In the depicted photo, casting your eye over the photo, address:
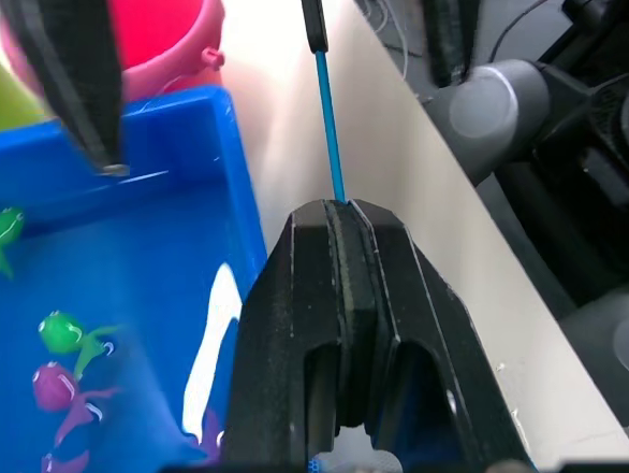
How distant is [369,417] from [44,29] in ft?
0.328

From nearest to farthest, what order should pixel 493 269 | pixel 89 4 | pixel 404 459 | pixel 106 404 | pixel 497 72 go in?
pixel 404 459
pixel 89 4
pixel 106 404
pixel 493 269
pixel 497 72

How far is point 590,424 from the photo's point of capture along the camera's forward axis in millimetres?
212

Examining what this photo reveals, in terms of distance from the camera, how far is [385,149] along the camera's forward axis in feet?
0.949

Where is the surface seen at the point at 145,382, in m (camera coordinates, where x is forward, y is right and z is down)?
(0.194, -0.078, 0.067)

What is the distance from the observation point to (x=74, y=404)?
0.189 metres

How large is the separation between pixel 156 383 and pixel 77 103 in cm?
14.1

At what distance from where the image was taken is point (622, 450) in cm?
20.5

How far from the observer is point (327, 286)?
6.2 centimetres

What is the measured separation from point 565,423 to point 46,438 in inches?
9.79

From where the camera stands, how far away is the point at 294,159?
27.6 cm

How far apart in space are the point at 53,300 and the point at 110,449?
0.082 m

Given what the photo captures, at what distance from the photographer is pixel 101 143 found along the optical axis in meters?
0.096

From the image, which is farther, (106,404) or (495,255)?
(495,255)

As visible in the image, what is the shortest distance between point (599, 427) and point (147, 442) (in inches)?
8.68

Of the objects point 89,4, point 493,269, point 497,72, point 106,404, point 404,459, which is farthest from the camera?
point 497,72

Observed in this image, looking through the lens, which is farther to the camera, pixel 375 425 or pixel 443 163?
pixel 443 163

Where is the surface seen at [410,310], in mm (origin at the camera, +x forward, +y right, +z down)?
(60, 14, 10)

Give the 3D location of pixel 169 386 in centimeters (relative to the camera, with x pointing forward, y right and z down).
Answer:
(19.3, -6.7, 6.9)

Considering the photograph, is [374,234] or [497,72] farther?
[497,72]

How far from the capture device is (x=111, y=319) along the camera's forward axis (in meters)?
0.209

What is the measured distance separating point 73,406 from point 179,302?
64mm

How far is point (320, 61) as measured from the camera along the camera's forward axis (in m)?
0.094
